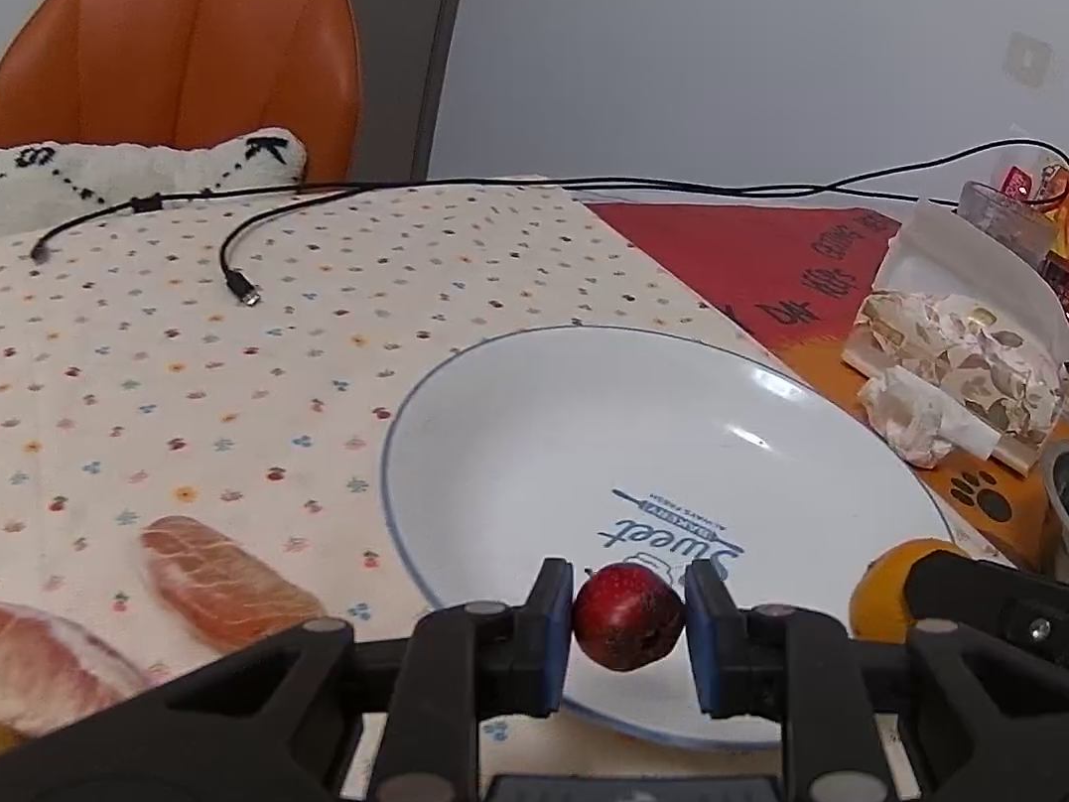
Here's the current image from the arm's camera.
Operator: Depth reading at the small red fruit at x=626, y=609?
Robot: 131 mm
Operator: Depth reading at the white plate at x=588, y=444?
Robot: 300 mm
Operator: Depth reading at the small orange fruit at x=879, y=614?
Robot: 172 mm
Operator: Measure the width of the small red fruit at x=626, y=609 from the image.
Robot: 21 mm
